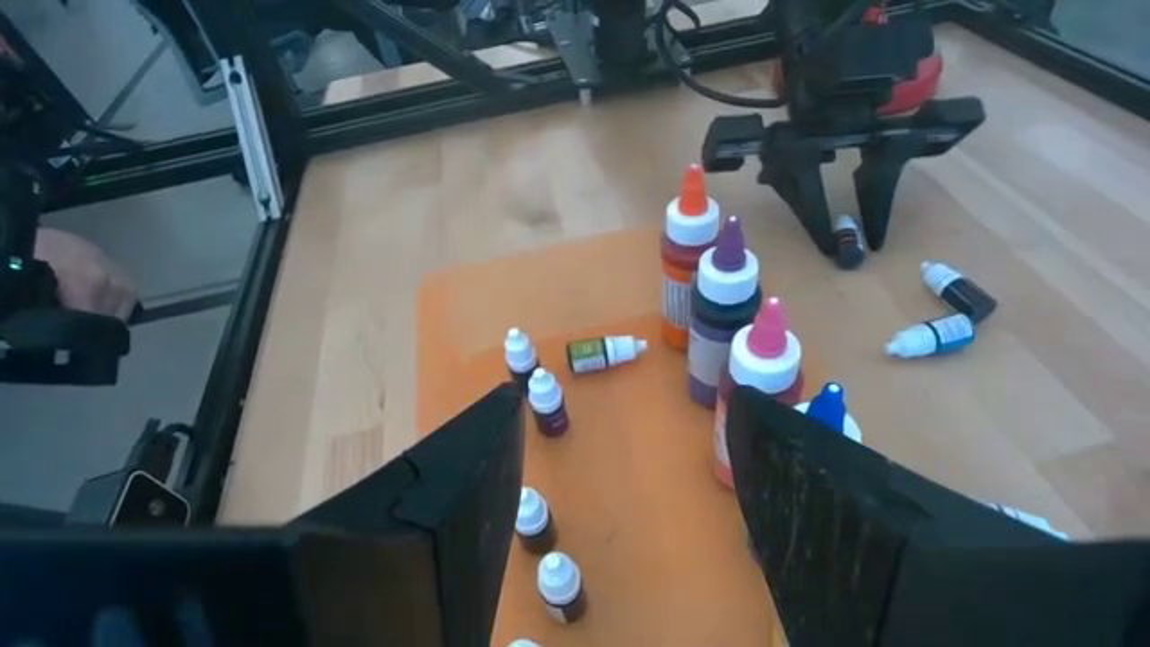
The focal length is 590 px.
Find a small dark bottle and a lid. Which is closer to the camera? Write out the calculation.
Small dark bottle: pixel (536, 532), depth ≈ 27.0 cm
Lid: pixel (561, 581), depth ≈ 23.8 cm
Depths: 23.8 < 27.0
Closer to the camera: lid
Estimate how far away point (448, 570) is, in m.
0.061
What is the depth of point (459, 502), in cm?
6.4
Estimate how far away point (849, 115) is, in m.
0.389
